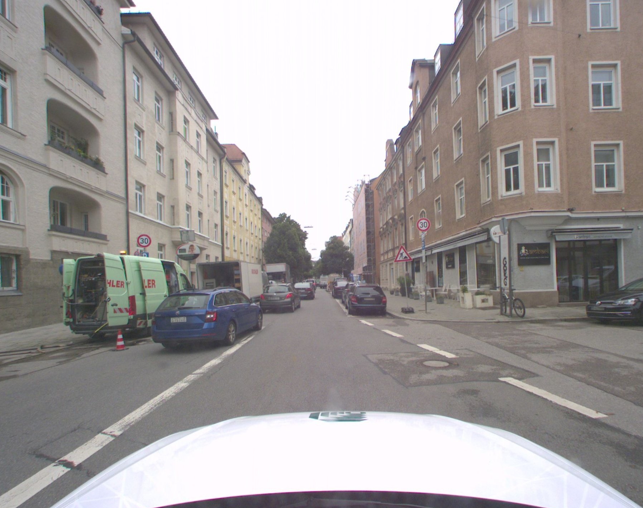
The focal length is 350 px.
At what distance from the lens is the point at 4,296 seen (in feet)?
41.8

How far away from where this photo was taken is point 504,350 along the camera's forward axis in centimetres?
686

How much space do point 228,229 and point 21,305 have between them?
30.4 metres

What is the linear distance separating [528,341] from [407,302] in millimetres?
13677

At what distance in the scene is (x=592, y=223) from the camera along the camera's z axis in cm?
1426

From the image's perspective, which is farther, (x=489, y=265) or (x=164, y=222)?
(x=164, y=222)

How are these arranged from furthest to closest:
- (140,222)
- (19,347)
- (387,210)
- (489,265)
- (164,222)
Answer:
(387,210), (164,222), (140,222), (489,265), (19,347)

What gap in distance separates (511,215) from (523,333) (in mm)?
7162

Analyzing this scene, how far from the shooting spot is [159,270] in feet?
39.7

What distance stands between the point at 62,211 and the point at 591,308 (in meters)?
23.2

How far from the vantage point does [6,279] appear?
13266 mm

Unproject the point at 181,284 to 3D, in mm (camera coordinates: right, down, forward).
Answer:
(-5486, 1208, 13855)

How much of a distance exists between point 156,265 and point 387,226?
32158mm

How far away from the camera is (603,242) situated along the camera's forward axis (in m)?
14.4

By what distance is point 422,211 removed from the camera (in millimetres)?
27685

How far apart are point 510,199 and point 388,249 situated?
26448mm

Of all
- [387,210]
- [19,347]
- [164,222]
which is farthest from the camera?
[387,210]

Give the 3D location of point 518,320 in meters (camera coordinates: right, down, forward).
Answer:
(6.61, 2.19, 11.26)

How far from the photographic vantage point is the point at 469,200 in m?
18.6

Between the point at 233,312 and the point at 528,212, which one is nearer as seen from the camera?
the point at 233,312

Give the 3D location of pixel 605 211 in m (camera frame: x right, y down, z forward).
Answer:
(11.80, -1.71, 14.13)

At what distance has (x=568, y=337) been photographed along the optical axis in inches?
314
